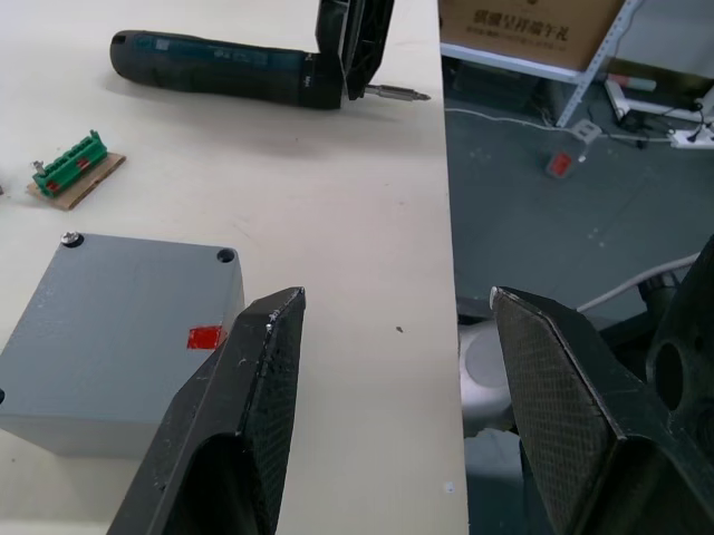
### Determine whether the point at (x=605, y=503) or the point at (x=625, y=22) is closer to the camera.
The point at (x=605, y=503).

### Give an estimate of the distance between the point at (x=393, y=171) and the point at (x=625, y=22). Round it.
142 cm.

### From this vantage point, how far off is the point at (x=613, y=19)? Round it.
131 cm.

